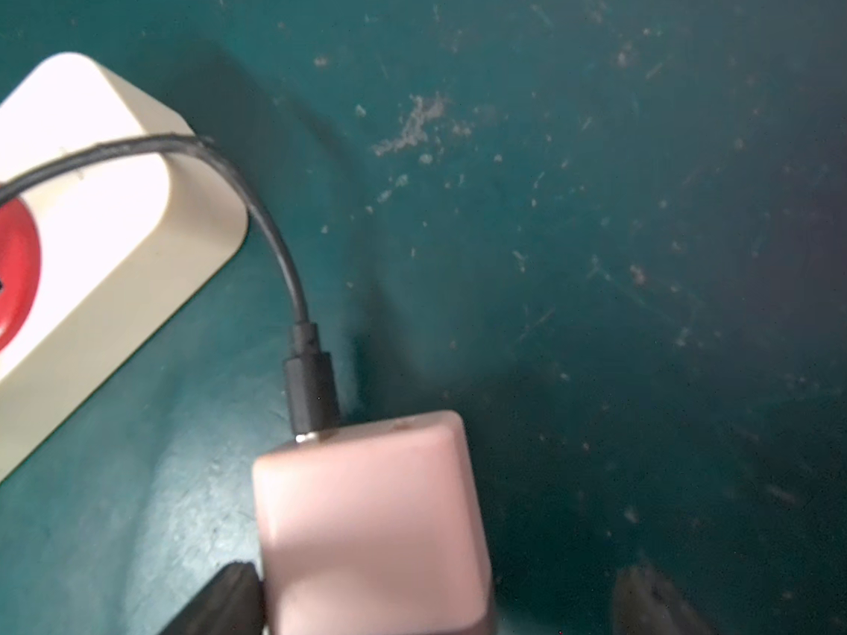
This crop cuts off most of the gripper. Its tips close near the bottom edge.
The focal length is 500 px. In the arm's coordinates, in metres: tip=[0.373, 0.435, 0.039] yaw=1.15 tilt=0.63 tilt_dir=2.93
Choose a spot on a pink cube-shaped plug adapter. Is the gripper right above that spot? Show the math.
Pink cube-shaped plug adapter: at (370, 553)
Spot straight below the gripper: (430, 595)
Gap right in the picture ≈ -0.008 m
Gap up in the picture ≈ 0.011 m
Picture right, in the arm's axes = (cos(yaw), sin(yaw)) = (cos(1.15), sin(1.15)) = (0.408, 0.913)
Picture up, in the arm's axes = (-sin(yaw), cos(yaw)) = (-0.913, 0.408)
Move = gap right × picture right + gap up × picture up = -0.008 × (0.408, 0.913) + 0.011 × (-0.913, 0.408) = (-0.013, -0.003) m
New position = tip + move = (0.373, 0.435) + (-0.013, -0.003) = (0.360, 0.432) m
Distance to move = √((-0.013)² + (-0.003)²) = 0.013 m
Lined up (within 0.02 m)? 0.013 < 0.02, so yes
